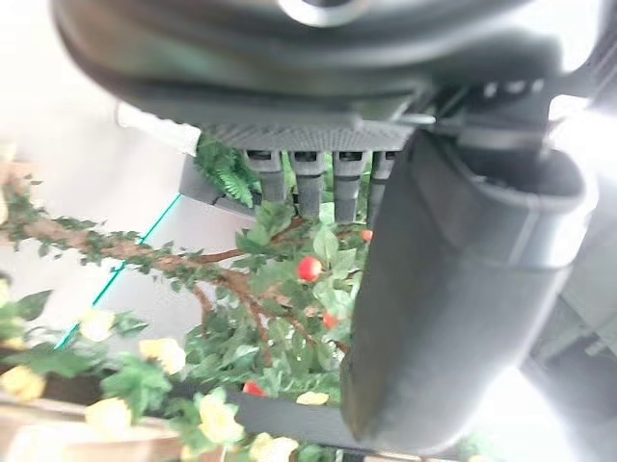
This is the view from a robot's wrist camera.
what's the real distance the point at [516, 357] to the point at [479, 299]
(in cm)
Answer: 2.3 centimetres.
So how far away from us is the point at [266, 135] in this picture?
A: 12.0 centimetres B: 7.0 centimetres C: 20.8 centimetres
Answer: B
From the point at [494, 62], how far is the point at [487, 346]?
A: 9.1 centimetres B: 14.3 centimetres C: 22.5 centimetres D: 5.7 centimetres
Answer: D
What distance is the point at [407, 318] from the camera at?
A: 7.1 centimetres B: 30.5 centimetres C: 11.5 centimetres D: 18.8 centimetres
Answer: A
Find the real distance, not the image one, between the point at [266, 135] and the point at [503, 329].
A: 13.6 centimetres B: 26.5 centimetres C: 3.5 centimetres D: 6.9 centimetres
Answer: D
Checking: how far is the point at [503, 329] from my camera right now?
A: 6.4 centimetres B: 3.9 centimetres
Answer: A
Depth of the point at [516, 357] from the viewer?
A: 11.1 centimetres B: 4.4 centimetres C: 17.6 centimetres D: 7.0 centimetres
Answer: D
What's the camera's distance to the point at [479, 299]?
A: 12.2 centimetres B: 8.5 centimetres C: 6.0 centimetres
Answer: C
